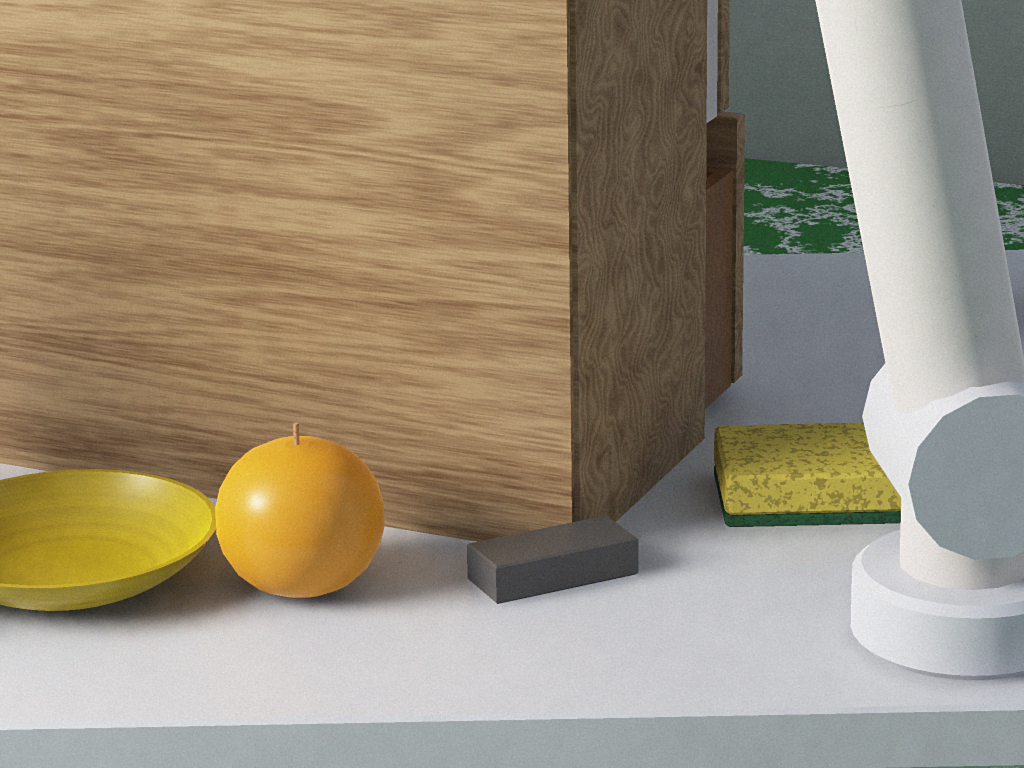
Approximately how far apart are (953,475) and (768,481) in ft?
0.635

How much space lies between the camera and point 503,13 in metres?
1.343

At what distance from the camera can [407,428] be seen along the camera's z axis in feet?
4.711

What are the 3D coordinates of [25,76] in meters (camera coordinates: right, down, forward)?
(-0.238, -0.150, 1.462)

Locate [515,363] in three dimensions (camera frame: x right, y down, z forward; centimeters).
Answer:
(0.2, -1.0, 139.9)

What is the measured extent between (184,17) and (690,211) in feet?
0.896

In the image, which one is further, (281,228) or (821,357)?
(821,357)

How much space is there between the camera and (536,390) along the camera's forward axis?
1.399m

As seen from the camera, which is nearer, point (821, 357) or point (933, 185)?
point (933, 185)

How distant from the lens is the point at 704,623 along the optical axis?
1.348 meters

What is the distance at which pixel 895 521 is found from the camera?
1.451 metres

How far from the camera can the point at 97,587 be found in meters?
1.335

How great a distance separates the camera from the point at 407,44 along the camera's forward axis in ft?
4.489

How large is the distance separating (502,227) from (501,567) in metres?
0.156

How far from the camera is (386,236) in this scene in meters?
1.406

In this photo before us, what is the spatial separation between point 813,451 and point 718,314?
142 mm

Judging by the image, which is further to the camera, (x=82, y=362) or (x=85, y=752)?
(x=82, y=362)

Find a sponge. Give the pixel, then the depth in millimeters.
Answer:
[801,476], 1443 millimeters
